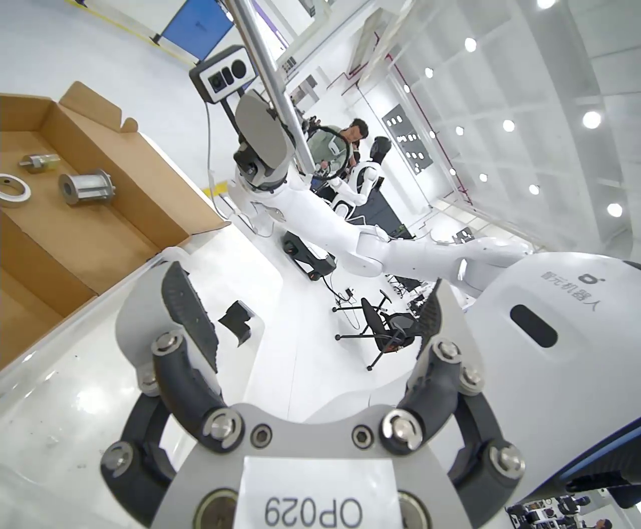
Which would the camera see as farther away: the spot at (202, 246) or the spot at (170, 28)?

Looks like the spot at (170, 28).

What depth would a depth sensor at the camera report for the spot at (216, 205)?

I'd estimate 2.13 m.

quick q: the spot at (273, 83) under 0.24 m from the cam? Answer yes or no.

yes

Give me the range from the camera to the spot at (532, 212).

Close to 4.61 m.

quick q: the spot at (71, 341) under 0.1 m from the cam? Answer yes or no.

no

